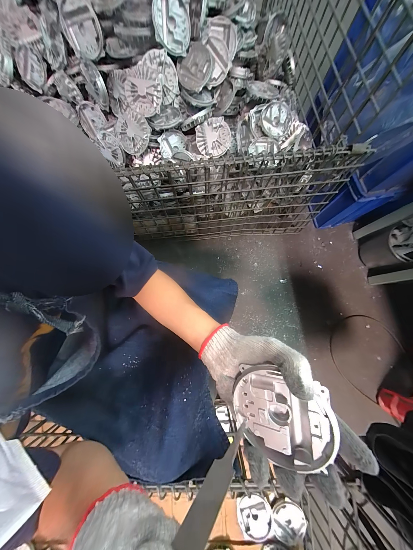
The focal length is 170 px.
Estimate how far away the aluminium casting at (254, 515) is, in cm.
55.7
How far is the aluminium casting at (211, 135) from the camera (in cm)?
54.2
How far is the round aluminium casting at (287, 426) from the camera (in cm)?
20.7
